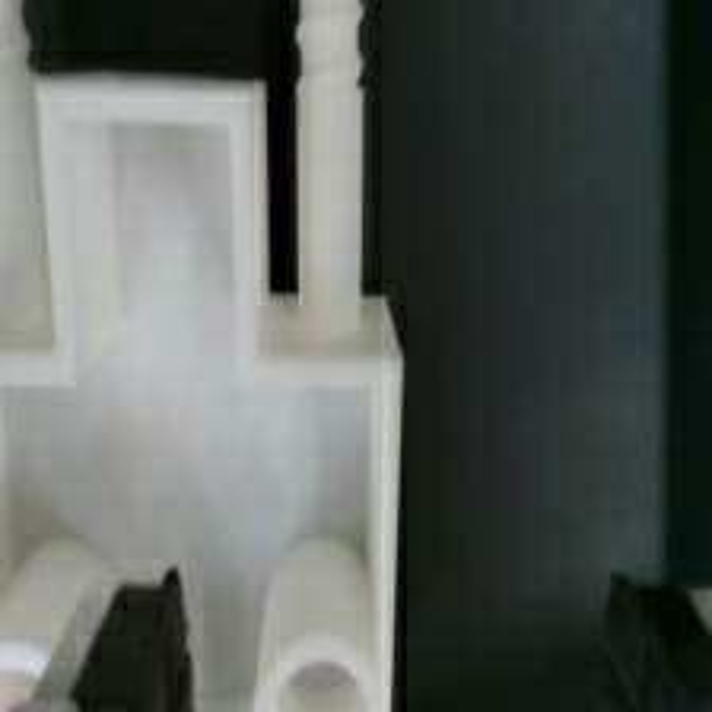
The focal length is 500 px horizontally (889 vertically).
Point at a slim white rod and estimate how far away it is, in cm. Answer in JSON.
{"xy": [328, 96], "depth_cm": 10.5}
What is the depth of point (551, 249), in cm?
13.6
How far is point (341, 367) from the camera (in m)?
0.105
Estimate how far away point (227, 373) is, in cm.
13.2
